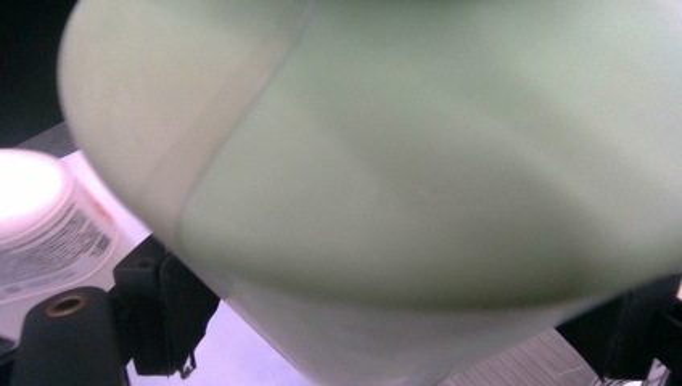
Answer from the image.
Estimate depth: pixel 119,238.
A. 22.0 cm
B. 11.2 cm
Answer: A
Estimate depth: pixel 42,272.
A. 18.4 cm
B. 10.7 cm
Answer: A
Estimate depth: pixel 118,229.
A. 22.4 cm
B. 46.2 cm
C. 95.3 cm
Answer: A
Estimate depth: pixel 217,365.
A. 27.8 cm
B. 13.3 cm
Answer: A
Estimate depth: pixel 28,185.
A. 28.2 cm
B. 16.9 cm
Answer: B
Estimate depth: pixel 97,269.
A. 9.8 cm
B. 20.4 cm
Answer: B
